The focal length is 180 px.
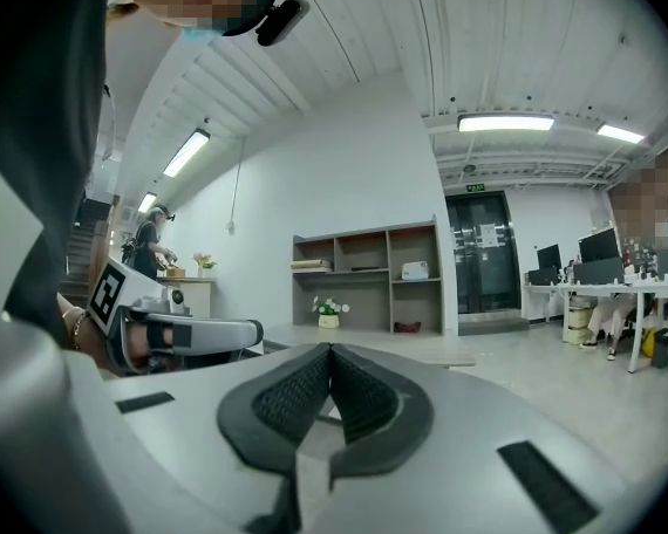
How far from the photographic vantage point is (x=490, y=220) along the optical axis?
2.78 metres

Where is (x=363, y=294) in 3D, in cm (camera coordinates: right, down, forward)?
(18.4, 17.0, 107.4)

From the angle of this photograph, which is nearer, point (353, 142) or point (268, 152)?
point (353, 142)

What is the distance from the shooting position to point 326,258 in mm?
1181

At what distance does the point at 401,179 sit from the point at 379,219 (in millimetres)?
304

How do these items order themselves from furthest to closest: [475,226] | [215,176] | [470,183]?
[475,226]
[470,183]
[215,176]

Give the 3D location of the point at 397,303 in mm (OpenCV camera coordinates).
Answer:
(367, 215, 976)

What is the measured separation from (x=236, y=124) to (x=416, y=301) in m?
2.69

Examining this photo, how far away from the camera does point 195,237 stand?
2.15 metres

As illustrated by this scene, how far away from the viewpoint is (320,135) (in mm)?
1319

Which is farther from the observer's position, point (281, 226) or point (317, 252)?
point (281, 226)

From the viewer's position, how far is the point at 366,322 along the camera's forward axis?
1.05 metres

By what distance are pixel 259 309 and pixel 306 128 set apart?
5.694 ft

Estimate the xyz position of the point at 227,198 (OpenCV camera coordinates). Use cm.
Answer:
(-127.1, -81.0, 184.3)

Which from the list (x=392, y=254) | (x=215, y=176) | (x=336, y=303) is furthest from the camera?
(x=215, y=176)

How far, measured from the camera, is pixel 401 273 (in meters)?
0.98

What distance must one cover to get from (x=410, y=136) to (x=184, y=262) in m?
3.23

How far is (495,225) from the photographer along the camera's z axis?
2.73 meters

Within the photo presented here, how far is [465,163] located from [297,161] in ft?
8.24

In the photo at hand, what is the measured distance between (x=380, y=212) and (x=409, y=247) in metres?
0.29

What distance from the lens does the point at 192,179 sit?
2519mm

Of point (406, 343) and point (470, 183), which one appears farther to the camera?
point (470, 183)

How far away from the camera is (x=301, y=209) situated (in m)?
1.33
